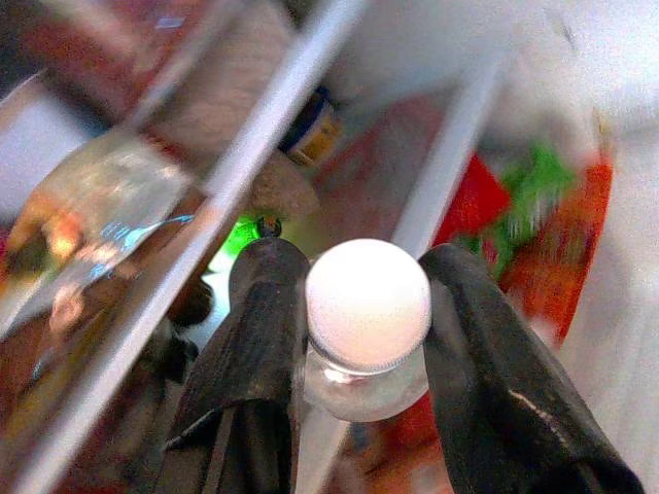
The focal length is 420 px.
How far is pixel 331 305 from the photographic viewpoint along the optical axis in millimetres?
84

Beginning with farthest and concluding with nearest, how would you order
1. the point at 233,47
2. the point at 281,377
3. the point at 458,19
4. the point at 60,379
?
1. the point at 458,19
2. the point at 233,47
3. the point at 60,379
4. the point at 281,377

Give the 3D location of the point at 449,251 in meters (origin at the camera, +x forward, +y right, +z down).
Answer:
(0.093, 0.025, 0.001)

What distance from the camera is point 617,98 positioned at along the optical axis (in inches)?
15.18

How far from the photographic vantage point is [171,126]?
0.707 ft

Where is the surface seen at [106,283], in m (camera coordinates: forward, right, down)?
(0.178, -0.096, 0.016)

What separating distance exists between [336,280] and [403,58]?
0.419 meters

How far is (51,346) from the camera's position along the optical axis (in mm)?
164

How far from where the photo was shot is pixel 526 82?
0.409 m

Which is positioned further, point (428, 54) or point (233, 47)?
point (428, 54)

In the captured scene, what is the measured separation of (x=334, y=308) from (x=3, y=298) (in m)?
0.154

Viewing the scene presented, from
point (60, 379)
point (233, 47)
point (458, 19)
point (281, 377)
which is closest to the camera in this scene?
point (281, 377)

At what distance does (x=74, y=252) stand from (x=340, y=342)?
0.470 feet

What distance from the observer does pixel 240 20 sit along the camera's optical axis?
22.9 centimetres

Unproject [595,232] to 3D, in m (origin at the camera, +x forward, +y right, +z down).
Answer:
(0.440, 0.275, -0.014)

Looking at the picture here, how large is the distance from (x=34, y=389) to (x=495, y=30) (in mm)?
423

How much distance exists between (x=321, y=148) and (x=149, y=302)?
0.337 metres

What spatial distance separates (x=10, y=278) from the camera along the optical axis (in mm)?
169

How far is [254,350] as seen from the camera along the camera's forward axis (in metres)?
0.063

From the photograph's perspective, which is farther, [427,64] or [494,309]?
[427,64]

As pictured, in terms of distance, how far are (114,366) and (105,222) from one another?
0.221 ft

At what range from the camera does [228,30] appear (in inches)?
8.83
